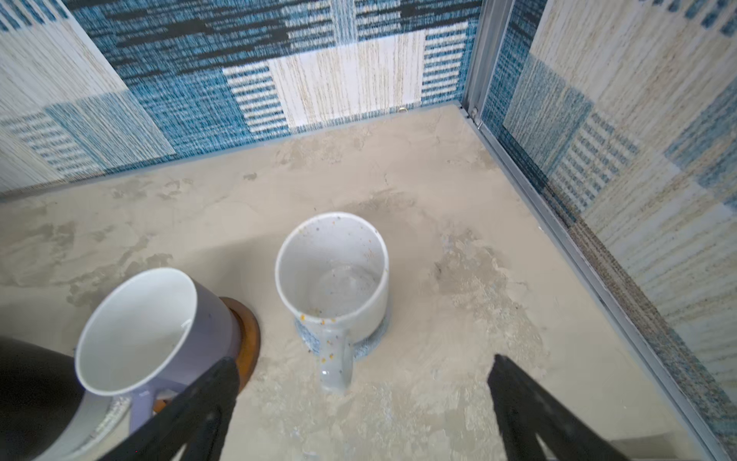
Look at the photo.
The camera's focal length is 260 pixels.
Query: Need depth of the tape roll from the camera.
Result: No tape roll in view, so I can't say.
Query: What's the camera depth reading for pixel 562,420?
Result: Relative to the camera, pixel 562,420 sits at a depth of 6.6 cm.
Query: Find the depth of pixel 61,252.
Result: In camera coordinates, pixel 61,252 has a depth of 36.5 cm.
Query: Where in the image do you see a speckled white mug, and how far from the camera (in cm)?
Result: 335,276, 29.0 cm
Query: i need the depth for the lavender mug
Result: The estimated depth of the lavender mug from the camera is 25.2 cm.
